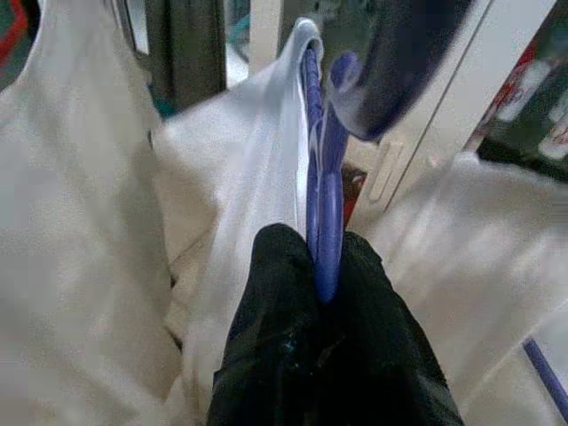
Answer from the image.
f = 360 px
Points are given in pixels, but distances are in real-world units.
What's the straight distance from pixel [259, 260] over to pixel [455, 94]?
549 millimetres
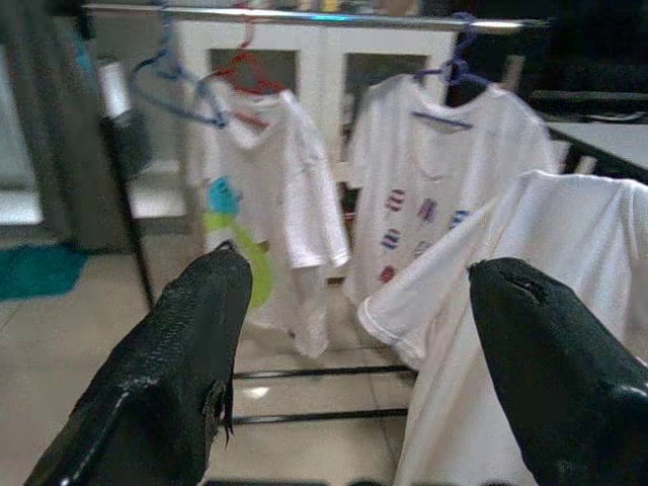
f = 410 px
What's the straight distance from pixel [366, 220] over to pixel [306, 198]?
281 millimetres
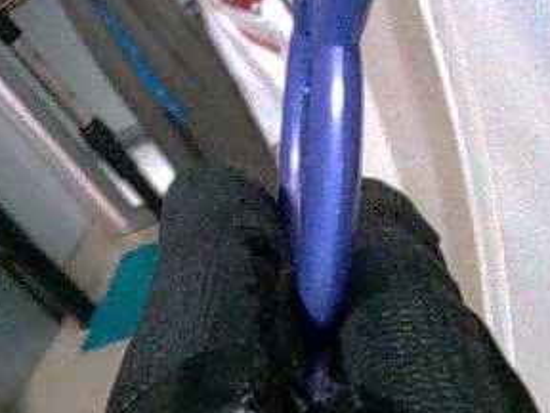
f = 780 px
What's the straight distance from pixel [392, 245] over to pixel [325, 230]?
8 millimetres
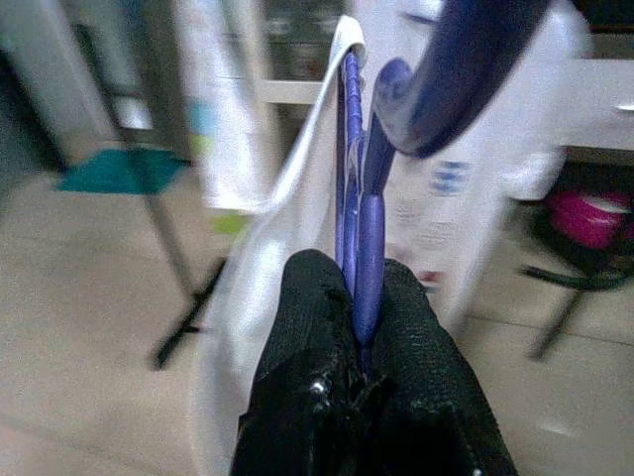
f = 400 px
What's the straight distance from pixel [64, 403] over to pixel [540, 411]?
1019 millimetres
